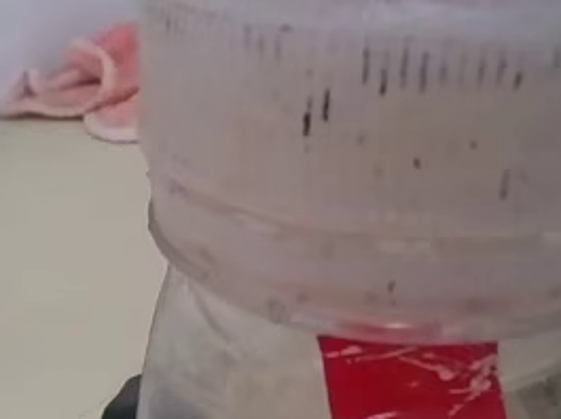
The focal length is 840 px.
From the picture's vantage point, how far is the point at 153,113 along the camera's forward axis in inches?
2.58

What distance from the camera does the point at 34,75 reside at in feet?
2.45

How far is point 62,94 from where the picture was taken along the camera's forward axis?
717 millimetres

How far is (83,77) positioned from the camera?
733mm
